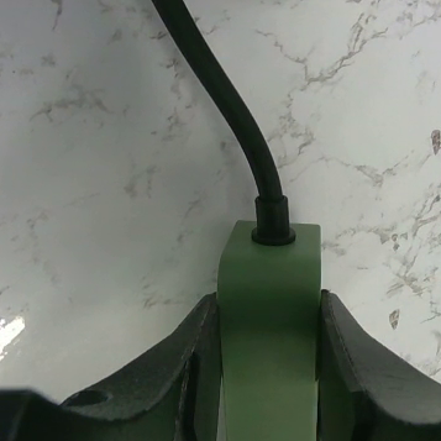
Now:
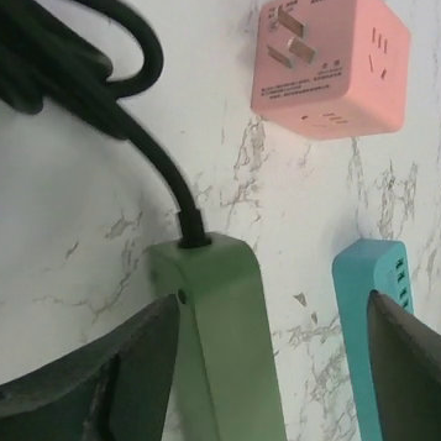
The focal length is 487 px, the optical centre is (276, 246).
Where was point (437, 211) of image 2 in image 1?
out of view
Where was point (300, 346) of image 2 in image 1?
out of view
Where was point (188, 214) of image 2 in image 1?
moved
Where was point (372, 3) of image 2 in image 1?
out of view
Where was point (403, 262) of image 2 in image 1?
out of view
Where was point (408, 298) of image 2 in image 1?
out of view
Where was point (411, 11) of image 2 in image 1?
out of view
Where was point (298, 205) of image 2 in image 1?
out of view
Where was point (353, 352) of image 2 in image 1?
out of view
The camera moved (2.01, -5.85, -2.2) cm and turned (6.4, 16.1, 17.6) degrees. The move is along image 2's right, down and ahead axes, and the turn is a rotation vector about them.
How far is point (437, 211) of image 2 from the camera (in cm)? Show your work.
Same point in image 1: out of view, so can't triangulate
Depth by eye ~ 46.2 cm
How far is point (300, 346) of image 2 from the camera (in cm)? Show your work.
Same point in image 1: out of view, so can't triangulate
Depth by eye ~ 29.5 cm
